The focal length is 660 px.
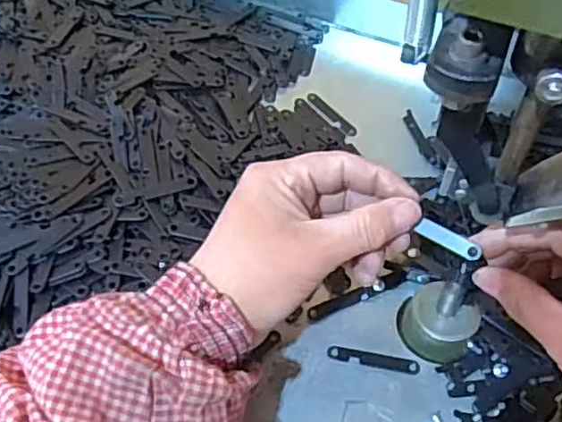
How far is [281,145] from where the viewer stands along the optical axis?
468 mm

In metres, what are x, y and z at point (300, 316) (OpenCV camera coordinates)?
(0.012, 0.063, 0.397)

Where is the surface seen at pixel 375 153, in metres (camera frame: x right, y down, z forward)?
(0.069, -0.042, 0.484)

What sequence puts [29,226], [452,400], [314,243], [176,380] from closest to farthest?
[176,380], [314,243], [452,400], [29,226]

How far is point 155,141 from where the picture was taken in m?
0.443

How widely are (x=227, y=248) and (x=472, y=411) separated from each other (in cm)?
16.6

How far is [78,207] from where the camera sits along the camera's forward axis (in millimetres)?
416

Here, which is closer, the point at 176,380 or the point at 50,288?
the point at 176,380

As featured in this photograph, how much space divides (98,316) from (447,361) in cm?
19.8

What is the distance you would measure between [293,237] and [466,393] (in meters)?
0.145

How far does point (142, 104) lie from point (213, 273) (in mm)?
203

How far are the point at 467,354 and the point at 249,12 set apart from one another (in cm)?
34.0

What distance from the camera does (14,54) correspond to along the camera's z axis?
51.7 cm

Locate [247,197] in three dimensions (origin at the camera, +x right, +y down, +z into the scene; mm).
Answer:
(-16, -7, 324)

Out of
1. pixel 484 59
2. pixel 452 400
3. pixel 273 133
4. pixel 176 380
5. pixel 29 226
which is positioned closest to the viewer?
pixel 484 59

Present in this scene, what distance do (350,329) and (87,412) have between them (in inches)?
6.55

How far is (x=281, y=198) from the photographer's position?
32.3cm

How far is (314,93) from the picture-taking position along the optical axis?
51.9 cm

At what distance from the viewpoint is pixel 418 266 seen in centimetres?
40.5

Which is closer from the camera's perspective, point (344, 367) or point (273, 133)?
point (344, 367)

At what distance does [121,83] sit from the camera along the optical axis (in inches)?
19.07

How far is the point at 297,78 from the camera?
1.731ft

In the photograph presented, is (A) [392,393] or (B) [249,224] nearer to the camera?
(B) [249,224]
